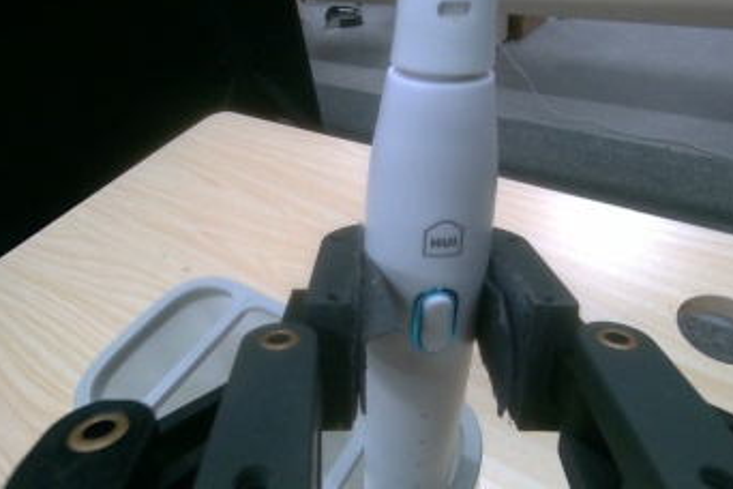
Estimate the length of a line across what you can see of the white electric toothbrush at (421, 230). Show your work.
Physical size ≈ 2.4 cm
Edge pixels: (365, 230), (491, 232)
Size in pixels = √((491 - 365)² + (232 - 230)²) = 126 px
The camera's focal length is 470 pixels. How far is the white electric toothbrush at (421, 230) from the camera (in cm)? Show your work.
Distance = focal length · physical size / size in pixels = 470 · 2.4 / 126 = 9.0 cm
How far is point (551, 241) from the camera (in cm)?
34.6
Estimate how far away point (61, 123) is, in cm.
97.1
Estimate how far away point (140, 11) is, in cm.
105.8
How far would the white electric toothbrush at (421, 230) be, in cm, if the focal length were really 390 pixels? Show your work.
Distance = focal length · physical size / size in pixels = 390 · 2.4 / 126 = 7.4 cm
